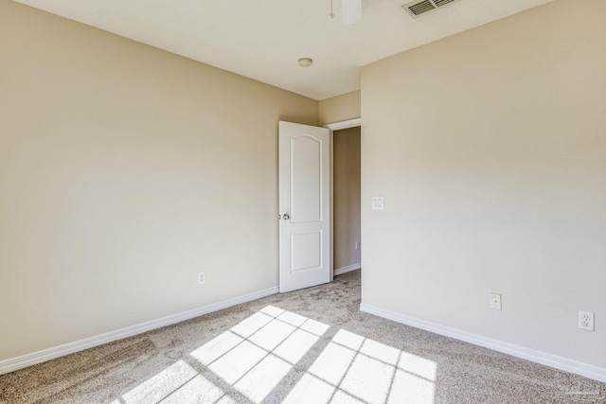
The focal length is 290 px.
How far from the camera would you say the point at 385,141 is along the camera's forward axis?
2.86 m

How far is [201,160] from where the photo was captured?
2.94 meters

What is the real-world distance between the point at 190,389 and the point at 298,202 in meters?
2.31

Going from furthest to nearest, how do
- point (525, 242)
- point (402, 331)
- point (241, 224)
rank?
point (241, 224), point (402, 331), point (525, 242)

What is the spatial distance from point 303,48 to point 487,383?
290 centimetres

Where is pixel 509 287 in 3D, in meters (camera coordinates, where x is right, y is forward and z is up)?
(1.56, 2.20, -0.64)

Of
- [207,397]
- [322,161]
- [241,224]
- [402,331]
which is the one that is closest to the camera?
[207,397]

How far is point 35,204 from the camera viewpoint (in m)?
2.08

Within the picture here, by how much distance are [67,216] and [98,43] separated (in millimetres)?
1381

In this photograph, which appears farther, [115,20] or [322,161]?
[322,161]

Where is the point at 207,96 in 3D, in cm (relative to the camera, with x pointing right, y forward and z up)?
(-97, 299, 107)

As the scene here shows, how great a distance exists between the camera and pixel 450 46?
96.8 inches

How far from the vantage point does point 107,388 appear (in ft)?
5.99

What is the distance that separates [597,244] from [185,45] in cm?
347

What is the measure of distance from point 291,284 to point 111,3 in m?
3.14

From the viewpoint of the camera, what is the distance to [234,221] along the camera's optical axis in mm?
3229

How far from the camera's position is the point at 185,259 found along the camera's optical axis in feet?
9.32

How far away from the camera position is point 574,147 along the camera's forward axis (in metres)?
1.96

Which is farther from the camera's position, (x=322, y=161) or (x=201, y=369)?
(x=322, y=161)

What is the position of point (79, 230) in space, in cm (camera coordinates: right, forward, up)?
(-173, 225, -22)

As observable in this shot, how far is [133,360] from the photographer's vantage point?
2.12 meters

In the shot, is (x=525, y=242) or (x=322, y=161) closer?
(x=525, y=242)

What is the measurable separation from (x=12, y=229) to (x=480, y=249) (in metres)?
3.43
